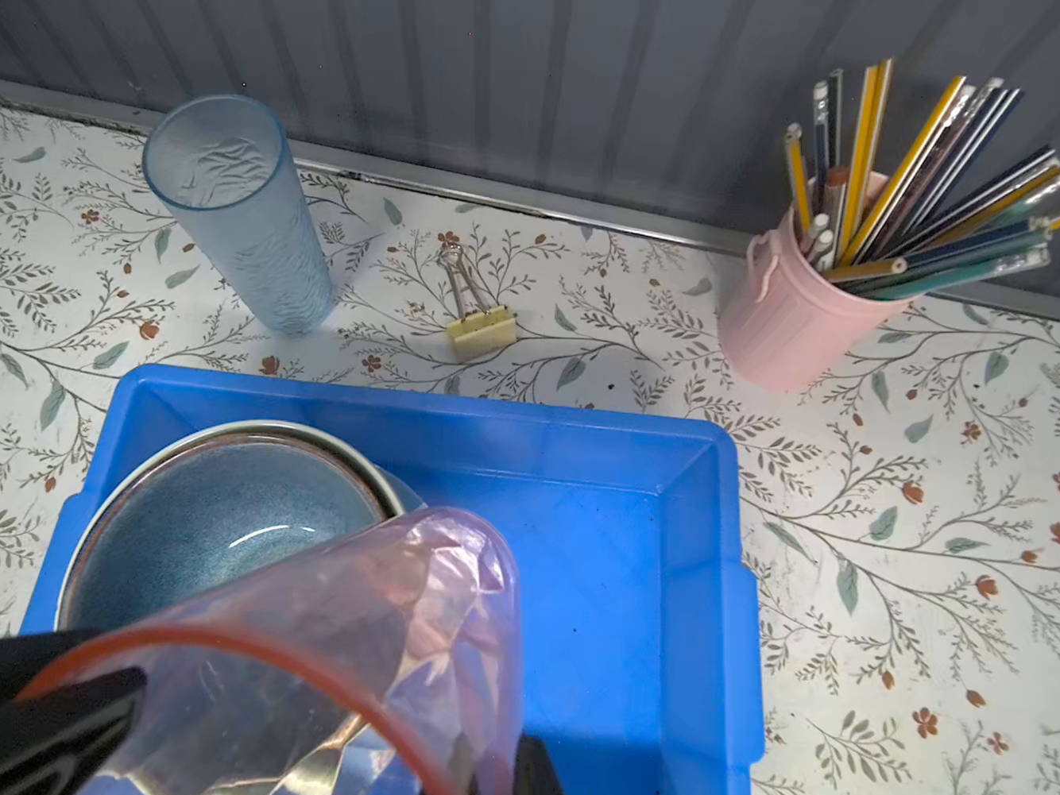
Q: Starting your eye at the blue tumbler at (244,216) in the image and moving it to the binder clip at (478,327), does your gaze move left or right?
A: Right.
Q: As the camera sees it, on which side, left or right, is the blue tumbler at (244,216) free to be touched without a sideways swipe also catching the binder clip at (478,327)?
A: Left.
